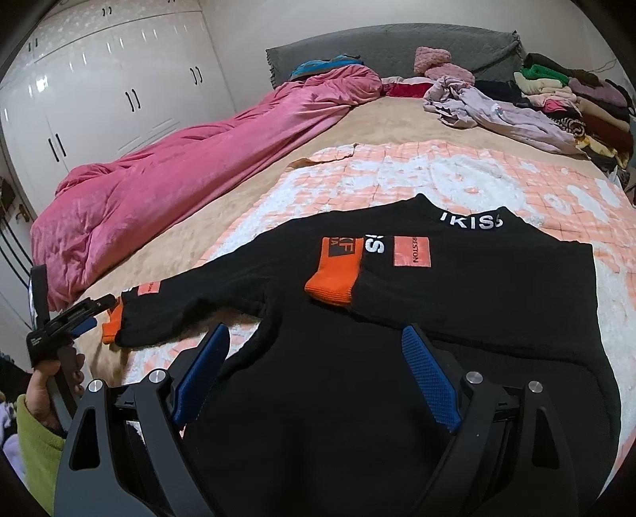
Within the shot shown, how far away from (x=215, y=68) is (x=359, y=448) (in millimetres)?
3095

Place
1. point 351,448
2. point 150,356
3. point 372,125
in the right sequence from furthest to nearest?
1. point 372,125
2. point 150,356
3. point 351,448

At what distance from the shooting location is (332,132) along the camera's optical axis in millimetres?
781

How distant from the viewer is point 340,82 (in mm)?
1035

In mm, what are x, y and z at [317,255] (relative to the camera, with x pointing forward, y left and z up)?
(278, 0, 6)

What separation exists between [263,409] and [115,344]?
0.914 feet

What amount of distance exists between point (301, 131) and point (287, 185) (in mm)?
366

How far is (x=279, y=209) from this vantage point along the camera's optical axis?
417 millimetres

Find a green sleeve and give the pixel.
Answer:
(36,446)

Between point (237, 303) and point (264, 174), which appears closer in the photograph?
point (237, 303)

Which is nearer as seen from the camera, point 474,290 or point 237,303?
point 474,290

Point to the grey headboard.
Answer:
(398, 48)

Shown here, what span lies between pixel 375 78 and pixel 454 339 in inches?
63.38

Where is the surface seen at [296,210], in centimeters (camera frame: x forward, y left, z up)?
(39.6, 3.3, 8.3)

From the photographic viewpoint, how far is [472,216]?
265mm

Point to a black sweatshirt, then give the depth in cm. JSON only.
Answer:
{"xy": [457, 302], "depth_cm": 19.8}

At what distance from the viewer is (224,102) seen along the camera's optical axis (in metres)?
2.189

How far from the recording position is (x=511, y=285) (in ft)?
0.618

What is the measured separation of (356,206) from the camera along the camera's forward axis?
1.183 ft

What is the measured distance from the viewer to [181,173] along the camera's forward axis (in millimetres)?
527
